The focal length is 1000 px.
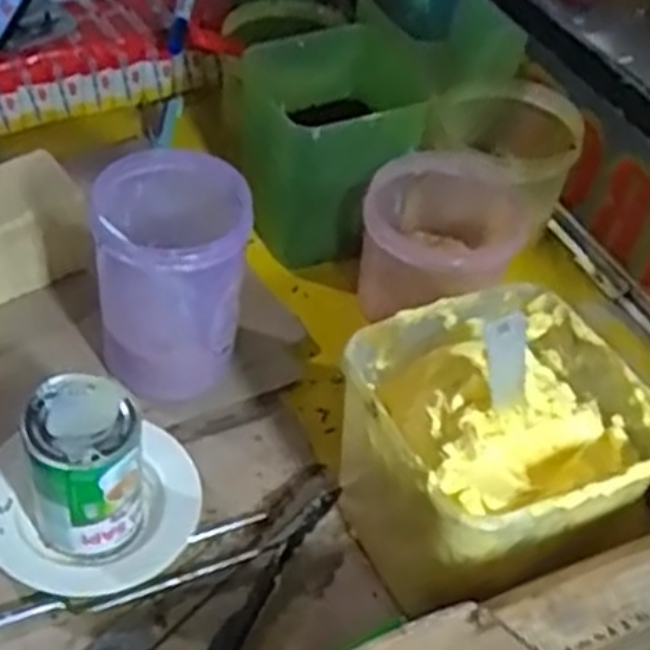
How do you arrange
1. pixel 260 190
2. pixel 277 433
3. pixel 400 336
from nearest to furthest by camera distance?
pixel 400 336, pixel 277 433, pixel 260 190

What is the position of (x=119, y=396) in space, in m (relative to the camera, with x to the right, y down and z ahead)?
(-0.128, 0.044, 0.607)

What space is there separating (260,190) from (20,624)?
1.312ft

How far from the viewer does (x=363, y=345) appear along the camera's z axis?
0.611m

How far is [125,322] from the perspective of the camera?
0.698 m

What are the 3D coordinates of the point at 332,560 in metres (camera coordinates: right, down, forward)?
(0.004, 0.157, 0.658)

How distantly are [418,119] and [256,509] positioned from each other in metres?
0.332

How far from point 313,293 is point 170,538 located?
0.987 feet

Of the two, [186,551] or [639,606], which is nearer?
[639,606]

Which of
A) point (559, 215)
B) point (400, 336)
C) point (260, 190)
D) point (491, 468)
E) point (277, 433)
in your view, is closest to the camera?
point (491, 468)

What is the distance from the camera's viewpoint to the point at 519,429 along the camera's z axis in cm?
59.7

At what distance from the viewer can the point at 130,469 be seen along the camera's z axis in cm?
59.9

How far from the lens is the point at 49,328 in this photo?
0.777 m

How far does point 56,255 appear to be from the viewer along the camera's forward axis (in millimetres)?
795

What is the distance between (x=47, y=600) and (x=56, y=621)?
0.55 inches

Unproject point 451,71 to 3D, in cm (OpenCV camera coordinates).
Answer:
(10.5, -21.5, 88.3)

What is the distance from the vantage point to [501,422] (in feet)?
1.913

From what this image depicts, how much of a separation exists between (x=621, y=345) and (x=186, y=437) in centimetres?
37.8

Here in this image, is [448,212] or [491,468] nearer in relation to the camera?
[491,468]

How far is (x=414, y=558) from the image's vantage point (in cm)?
63.6

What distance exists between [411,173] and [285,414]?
21.9 centimetres

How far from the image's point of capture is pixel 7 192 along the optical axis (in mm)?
773

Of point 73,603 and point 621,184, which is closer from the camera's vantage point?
point 73,603
